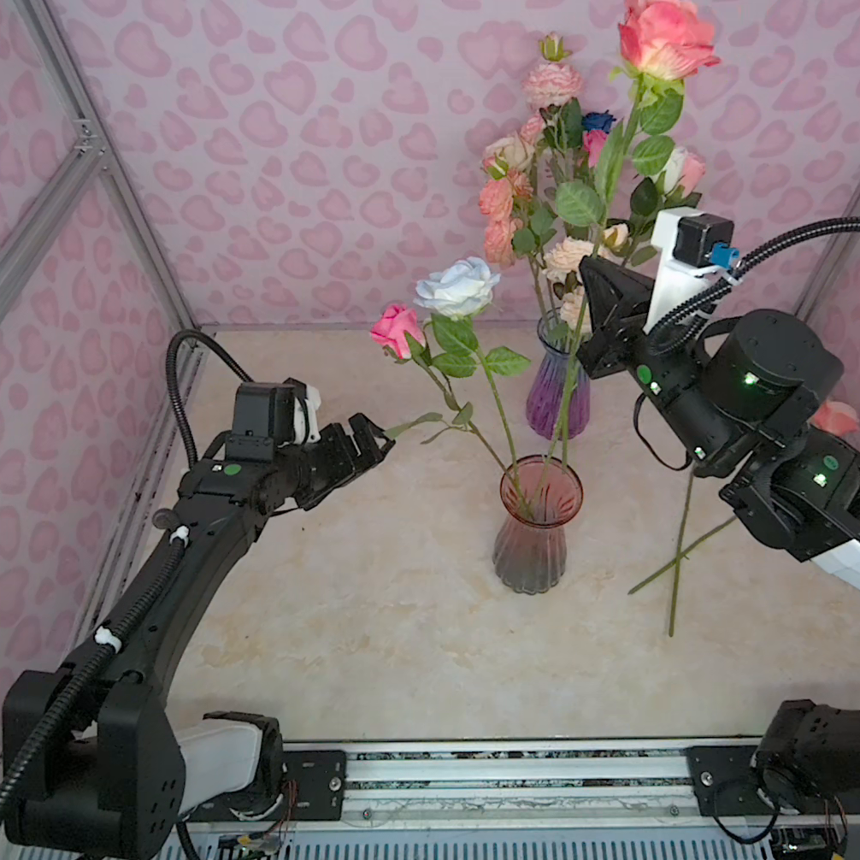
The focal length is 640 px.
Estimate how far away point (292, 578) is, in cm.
92.0
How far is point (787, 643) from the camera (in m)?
0.853
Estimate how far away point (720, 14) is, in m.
0.858
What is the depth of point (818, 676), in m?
0.830
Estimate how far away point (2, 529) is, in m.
0.782
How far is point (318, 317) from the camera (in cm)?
125.6
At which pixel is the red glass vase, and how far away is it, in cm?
(539, 495), 81.5 cm
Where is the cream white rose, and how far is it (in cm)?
(518, 156), 85.5 cm
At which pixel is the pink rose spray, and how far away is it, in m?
(511, 221), 0.839 m
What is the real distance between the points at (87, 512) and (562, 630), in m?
0.722
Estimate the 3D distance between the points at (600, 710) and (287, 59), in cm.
96.4
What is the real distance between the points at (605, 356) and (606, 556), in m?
0.524
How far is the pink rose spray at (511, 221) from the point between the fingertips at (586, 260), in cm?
29.6
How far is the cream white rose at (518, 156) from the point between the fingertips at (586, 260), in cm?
35.1
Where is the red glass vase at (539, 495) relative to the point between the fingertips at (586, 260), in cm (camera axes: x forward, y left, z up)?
25.0, 1.1, -25.3
